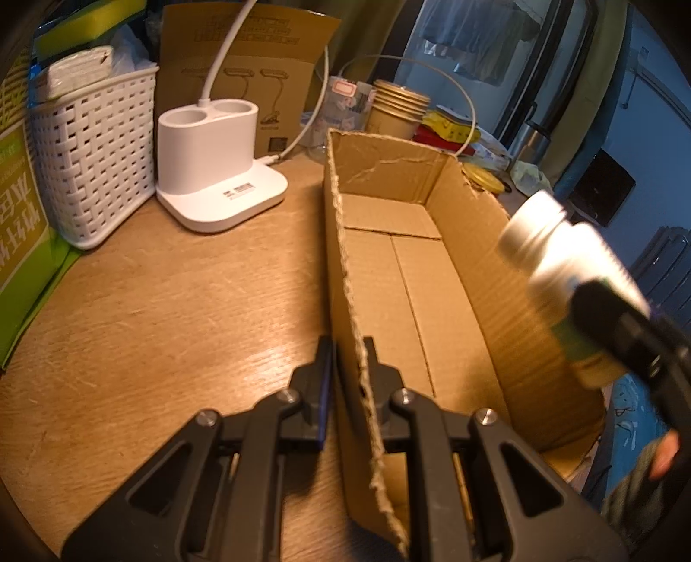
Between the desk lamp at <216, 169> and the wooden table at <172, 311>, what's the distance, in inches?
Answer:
4.8 inches.
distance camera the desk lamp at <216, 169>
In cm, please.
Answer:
18.6 centimetres.
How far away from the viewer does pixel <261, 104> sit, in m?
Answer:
0.215 metres.
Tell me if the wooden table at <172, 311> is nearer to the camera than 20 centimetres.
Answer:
Yep.
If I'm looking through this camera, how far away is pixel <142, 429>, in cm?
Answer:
8.3 centimetres.
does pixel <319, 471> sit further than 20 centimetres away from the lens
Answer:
Nope.
